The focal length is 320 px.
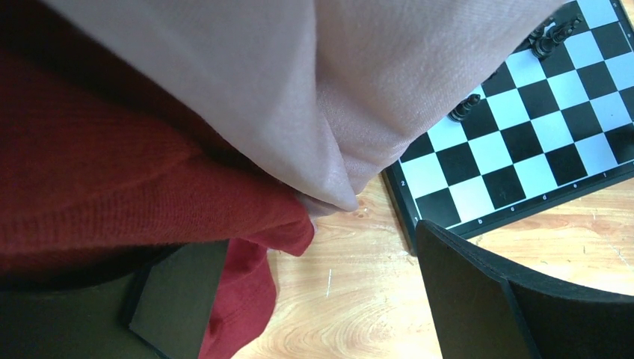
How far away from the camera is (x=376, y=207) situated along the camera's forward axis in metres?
0.28

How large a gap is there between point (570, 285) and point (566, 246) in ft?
0.90

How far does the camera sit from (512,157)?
0.28m

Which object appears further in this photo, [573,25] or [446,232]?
[573,25]

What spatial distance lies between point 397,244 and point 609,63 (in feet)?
0.87

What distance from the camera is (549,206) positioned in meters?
0.28

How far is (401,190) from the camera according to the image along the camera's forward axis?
27.2 centimetres

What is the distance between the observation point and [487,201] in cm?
27.4

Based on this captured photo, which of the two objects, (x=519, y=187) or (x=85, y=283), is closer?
(x=85, y=283)

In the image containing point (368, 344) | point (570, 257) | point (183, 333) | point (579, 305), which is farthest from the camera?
point (570, 257)

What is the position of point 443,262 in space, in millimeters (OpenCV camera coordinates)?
(43, 28, 113)

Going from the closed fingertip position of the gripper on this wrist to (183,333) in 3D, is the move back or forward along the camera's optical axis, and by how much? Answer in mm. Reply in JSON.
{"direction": "back", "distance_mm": 47}

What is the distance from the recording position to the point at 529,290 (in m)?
0.07

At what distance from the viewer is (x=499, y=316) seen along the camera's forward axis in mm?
77

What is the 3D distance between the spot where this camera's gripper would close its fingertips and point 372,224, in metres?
0.14

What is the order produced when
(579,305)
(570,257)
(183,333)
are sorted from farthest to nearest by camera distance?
(570,257) → (183,333) → (579,305)

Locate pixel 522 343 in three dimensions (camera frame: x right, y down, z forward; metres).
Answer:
(0.043, 0.034, 0.068)

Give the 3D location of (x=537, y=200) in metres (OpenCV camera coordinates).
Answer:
(0.187, 0.015, 0.278)

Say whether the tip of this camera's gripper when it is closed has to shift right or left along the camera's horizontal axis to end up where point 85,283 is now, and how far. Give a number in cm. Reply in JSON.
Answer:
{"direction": "left", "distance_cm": 4.9}

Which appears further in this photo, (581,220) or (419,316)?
(581,220)

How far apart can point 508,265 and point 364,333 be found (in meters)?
0.21

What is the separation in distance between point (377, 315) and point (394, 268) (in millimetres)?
42

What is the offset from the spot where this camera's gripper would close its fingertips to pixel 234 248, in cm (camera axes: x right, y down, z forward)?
(-6.3, 2.9, 8.4)

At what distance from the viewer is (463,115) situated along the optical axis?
0.918 ft

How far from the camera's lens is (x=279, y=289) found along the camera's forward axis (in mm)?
269

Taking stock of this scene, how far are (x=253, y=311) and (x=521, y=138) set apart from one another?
10.63 inches
